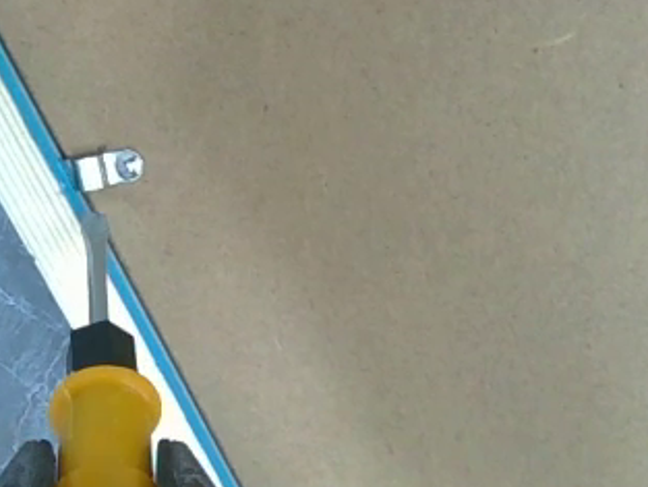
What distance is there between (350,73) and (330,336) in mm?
61

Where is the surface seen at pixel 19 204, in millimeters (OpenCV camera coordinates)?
(-71, -10, 203)

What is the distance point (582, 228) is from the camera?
0.699 feet

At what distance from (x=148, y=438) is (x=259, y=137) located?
8.7cm

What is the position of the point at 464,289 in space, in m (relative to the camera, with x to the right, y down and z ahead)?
(0.031, 0.011, 0.217)

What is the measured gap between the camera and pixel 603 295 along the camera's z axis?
0.715 feet

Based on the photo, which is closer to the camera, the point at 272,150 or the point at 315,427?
the point at 272,150

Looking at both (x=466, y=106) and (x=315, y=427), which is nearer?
(x=466, y=106)

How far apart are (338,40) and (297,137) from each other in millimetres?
22

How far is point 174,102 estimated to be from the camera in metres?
0.202

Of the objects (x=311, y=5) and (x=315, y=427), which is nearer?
(x=311, y=5)

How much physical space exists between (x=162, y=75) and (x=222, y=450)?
9.6 centimetres

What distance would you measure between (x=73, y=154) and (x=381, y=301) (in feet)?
0.262

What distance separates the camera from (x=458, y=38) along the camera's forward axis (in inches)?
7.87

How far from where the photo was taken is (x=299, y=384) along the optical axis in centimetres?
22.4

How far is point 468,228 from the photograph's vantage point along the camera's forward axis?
21.3 centimetres

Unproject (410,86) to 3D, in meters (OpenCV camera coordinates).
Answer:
(0.017, -0.033, 0.203)

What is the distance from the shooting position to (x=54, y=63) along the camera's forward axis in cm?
19.8

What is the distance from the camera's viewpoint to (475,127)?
20.6cm

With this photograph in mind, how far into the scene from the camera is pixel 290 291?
21.6 centimetres

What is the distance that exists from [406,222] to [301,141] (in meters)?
0.030
